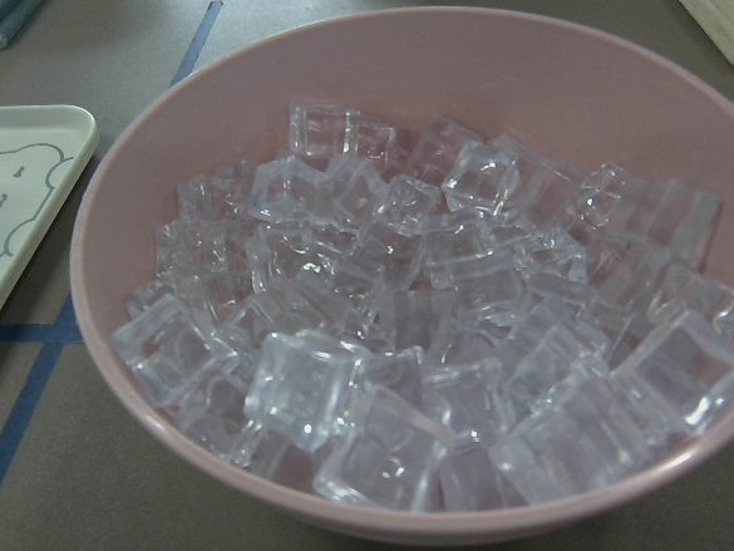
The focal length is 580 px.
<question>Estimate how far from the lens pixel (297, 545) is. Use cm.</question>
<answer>20.3 cm</answer>
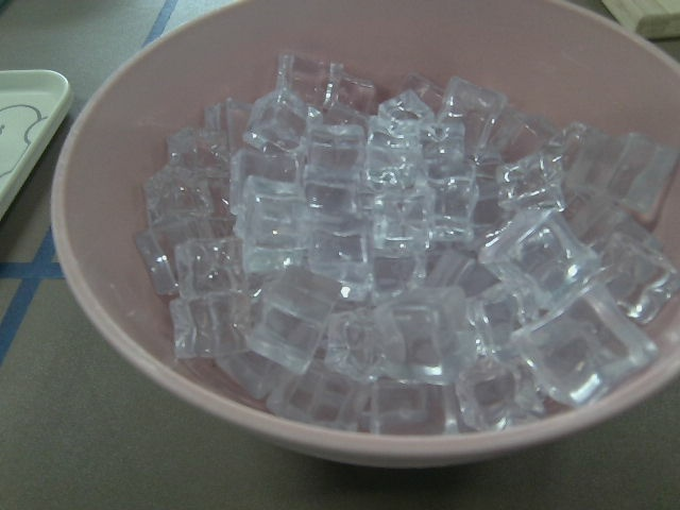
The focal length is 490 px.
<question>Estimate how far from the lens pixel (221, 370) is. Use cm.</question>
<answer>14.8 cm</answer>
